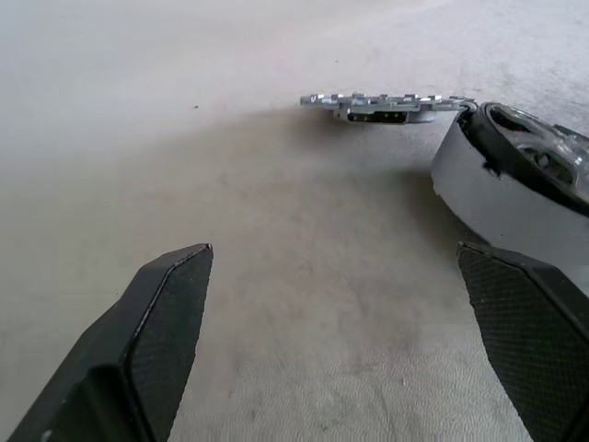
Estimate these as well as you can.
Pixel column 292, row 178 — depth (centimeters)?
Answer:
16.8 cm
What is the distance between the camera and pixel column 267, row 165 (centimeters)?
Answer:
17.3 cm
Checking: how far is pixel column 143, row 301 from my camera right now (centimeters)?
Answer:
6.5 cm
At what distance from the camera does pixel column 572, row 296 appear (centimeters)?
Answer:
6.5 cm
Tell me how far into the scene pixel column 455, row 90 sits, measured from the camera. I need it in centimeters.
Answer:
21.9 cm
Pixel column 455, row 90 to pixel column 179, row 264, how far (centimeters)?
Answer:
20.7 cm
